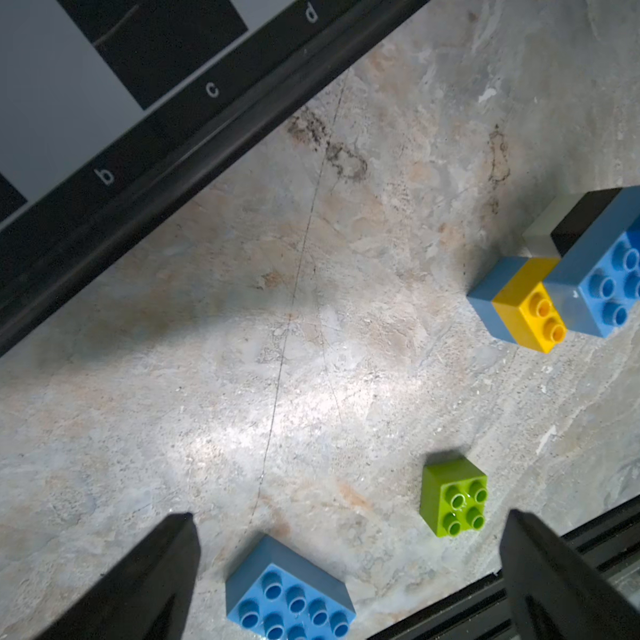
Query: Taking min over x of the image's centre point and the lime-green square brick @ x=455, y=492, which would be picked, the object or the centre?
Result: the centre
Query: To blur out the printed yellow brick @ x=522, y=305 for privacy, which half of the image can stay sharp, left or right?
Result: left
